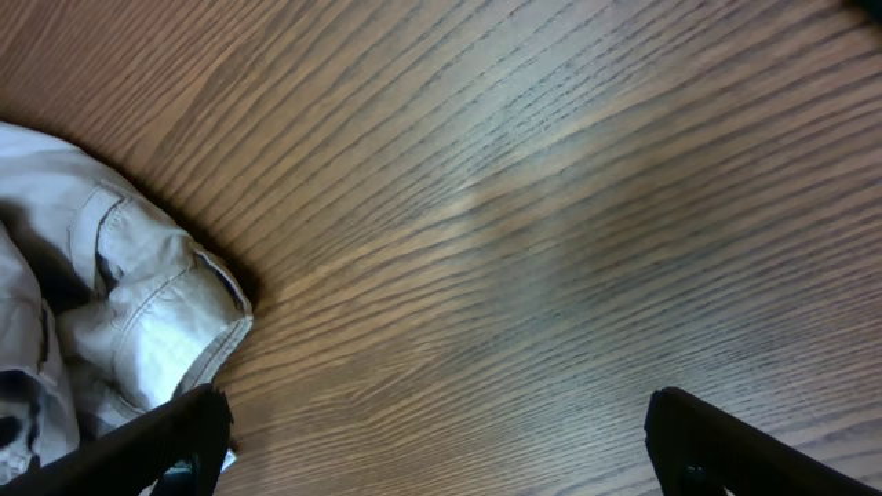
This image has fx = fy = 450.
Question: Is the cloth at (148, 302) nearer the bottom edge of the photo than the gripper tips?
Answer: no

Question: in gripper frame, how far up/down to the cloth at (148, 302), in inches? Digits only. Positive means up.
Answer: -1.8

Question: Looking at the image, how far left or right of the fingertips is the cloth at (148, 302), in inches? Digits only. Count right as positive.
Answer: -5.7

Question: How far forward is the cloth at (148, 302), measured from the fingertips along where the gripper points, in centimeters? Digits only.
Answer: 11.6

